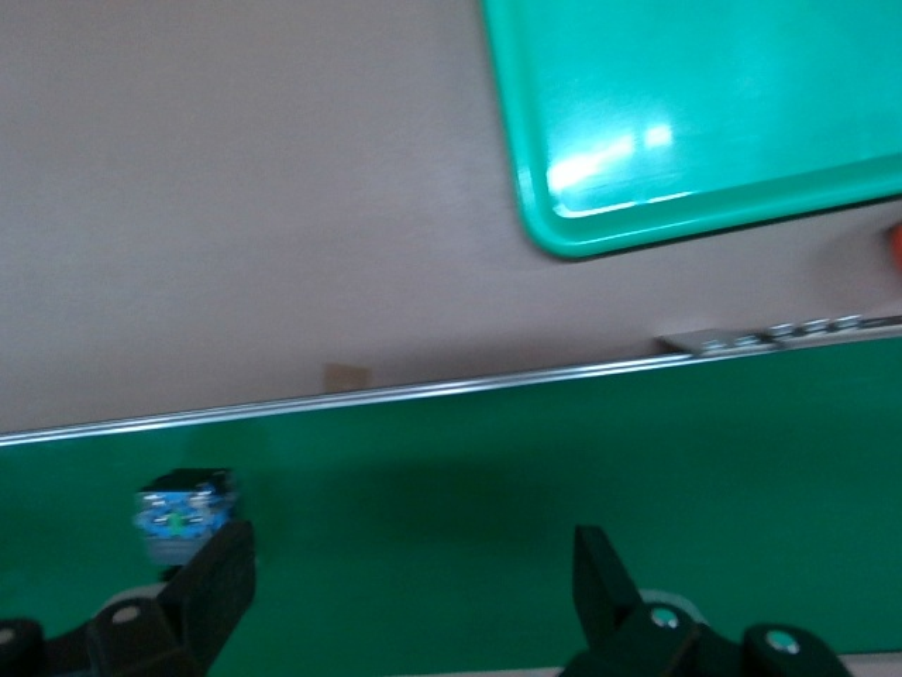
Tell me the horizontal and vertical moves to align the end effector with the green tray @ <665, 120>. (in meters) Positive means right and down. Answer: (0.128, -0.164)
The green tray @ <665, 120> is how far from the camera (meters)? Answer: 0.297
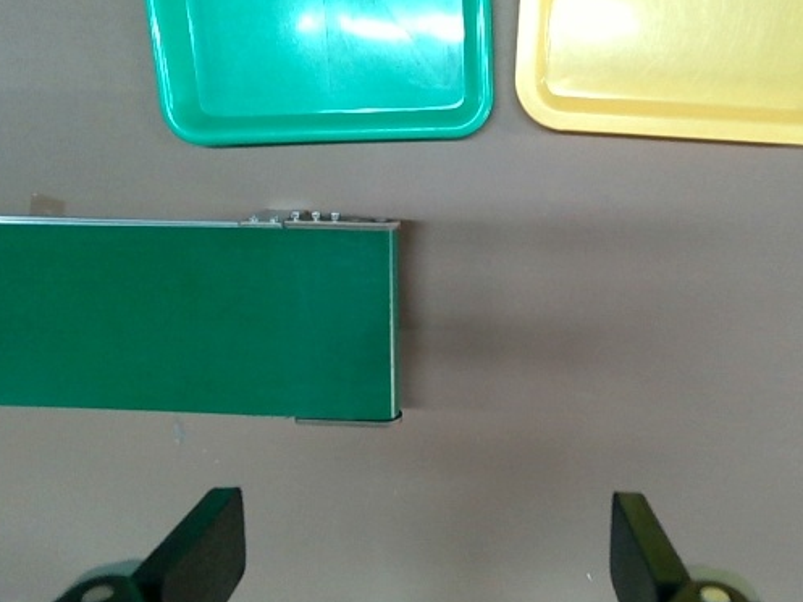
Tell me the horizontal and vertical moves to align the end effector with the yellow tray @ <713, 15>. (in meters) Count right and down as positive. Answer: (0.191, -0.221)
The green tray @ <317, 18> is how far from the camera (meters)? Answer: 0.474
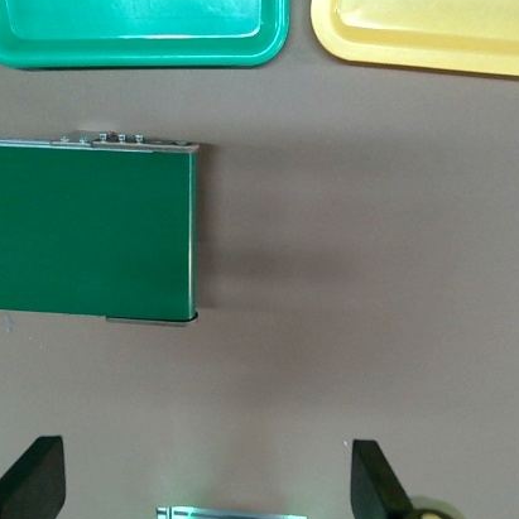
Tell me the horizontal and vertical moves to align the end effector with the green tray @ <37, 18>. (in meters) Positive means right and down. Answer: (-0.160, -0.244)
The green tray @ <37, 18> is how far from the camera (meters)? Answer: 0.404
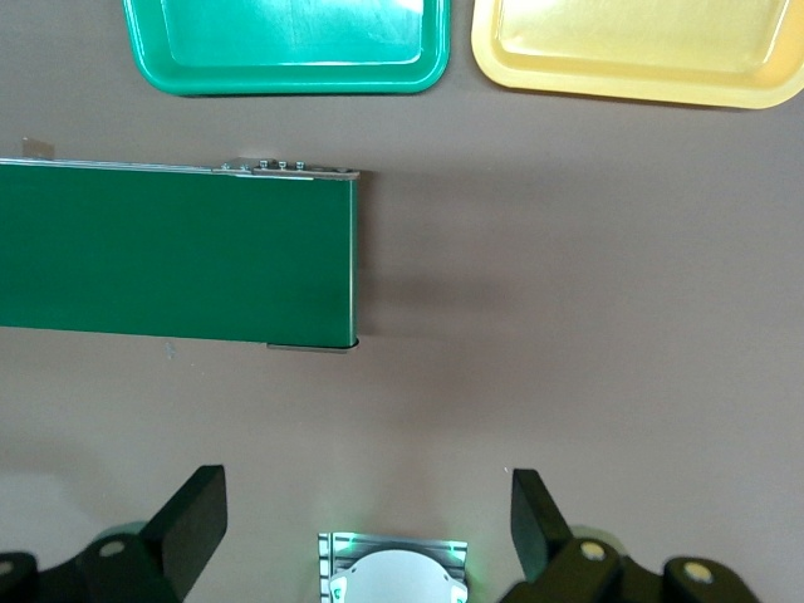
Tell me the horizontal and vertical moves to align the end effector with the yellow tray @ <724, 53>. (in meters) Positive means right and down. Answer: (0.268, -0.233)
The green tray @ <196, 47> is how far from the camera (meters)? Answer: 0.403
